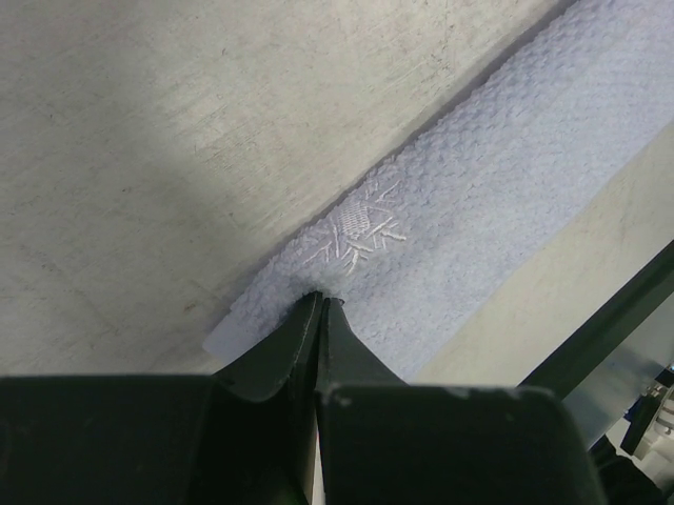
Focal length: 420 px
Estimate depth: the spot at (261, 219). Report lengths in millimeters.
About 122 mm
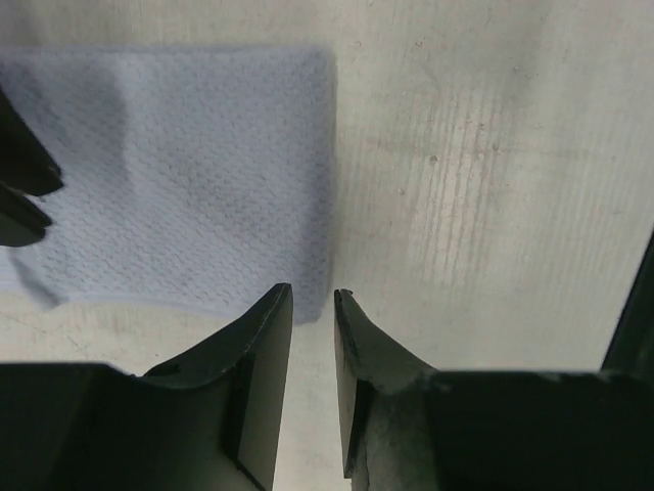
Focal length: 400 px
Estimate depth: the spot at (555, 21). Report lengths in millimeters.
About 162 mm
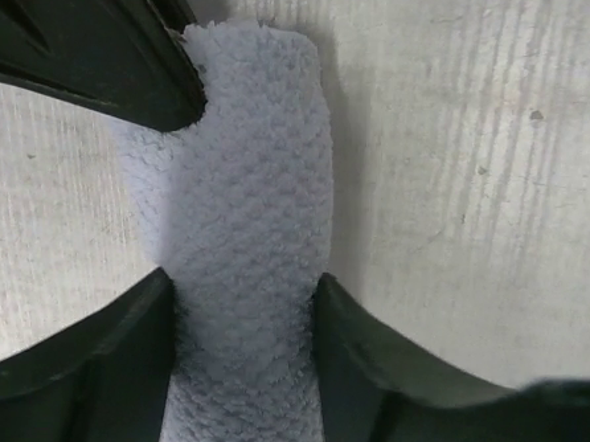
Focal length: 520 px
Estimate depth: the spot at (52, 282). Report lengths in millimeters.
About 194 mm
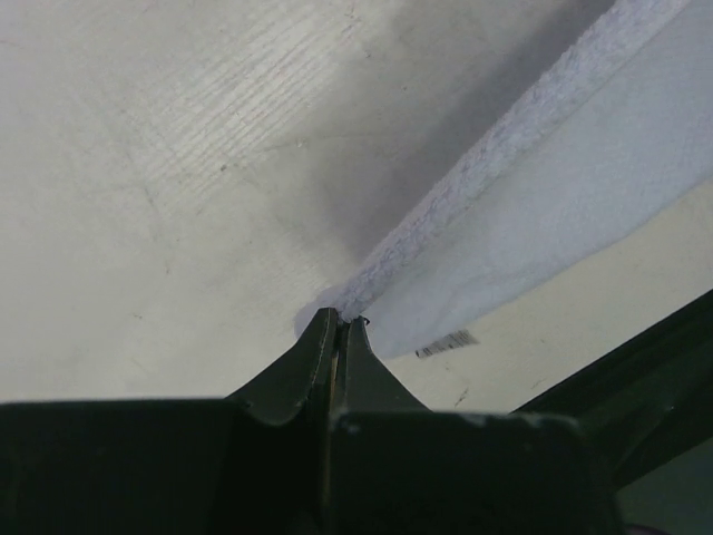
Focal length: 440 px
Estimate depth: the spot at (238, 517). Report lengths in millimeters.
About 42 mm
